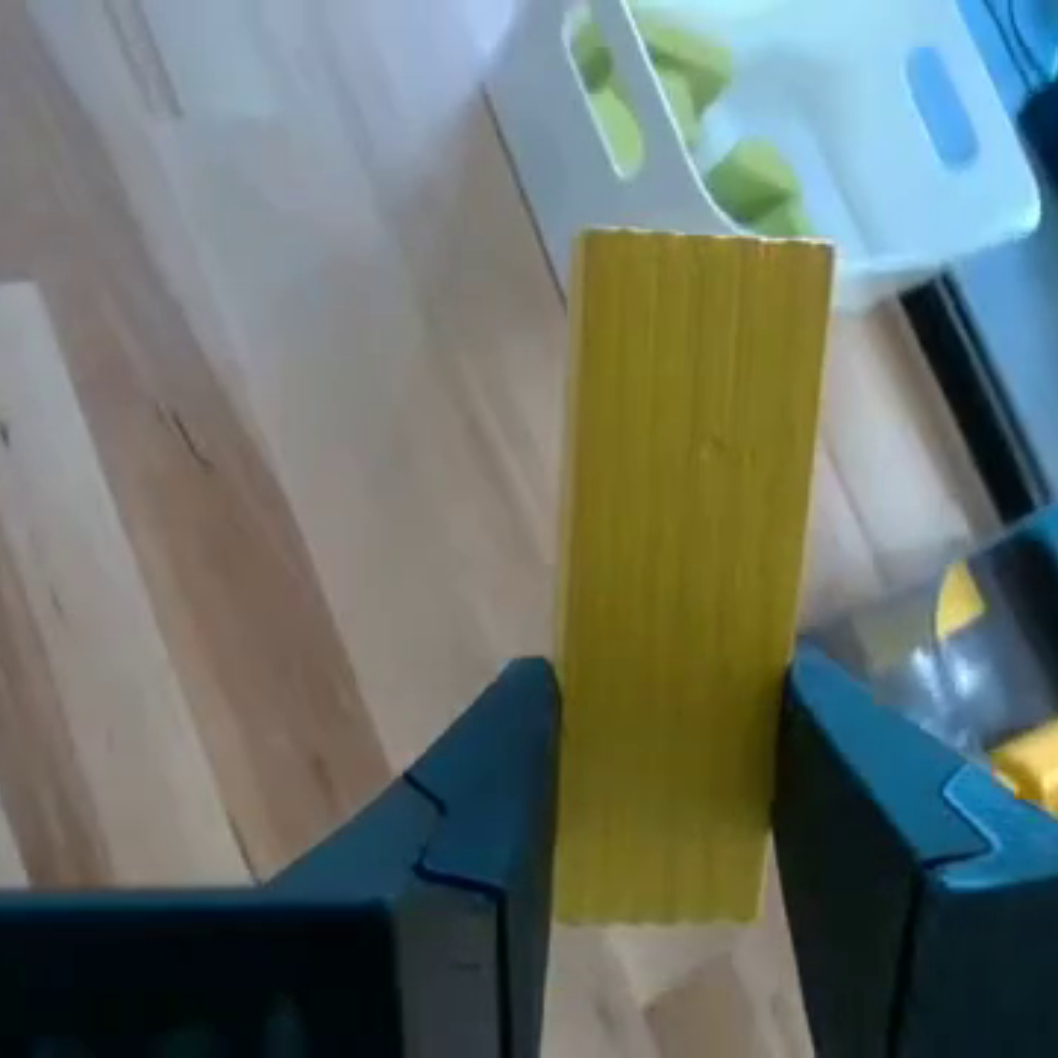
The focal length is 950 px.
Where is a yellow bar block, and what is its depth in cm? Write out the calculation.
Pixel: (700, 504)
Edges: (668, 923), (703, 236)
Size in pixels = √((703 − 668)² + (923 − 236)²) = 688 px
Actual size ≈ 7.1 cm
Distance from the camera = focal length × actual size ÷ size in pixels = 950 × 7.1 ÷ 688 = 9.8 cm
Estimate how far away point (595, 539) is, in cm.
9.3
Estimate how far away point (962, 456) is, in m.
0.445
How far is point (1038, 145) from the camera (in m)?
2.628
